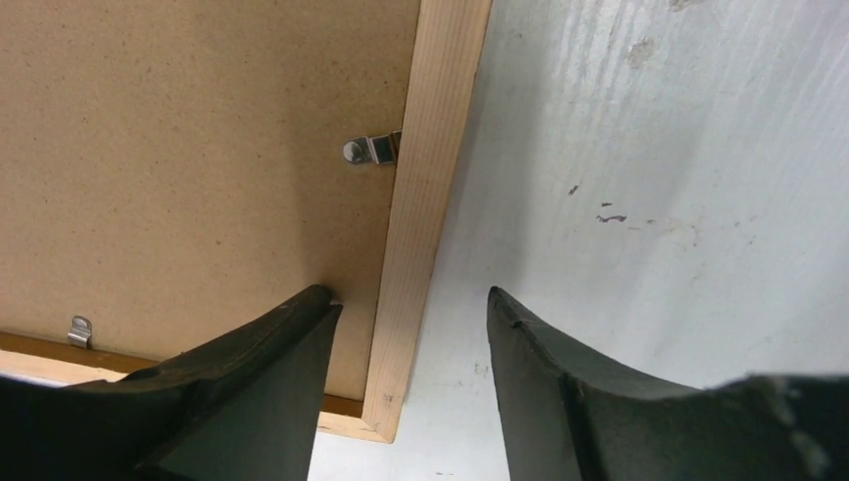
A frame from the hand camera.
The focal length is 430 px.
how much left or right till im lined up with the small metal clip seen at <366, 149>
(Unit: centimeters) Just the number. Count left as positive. +1.1
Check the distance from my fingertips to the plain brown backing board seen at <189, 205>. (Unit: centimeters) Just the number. 7.9
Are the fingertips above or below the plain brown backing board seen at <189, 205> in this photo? below
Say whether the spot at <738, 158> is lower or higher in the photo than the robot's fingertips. higher
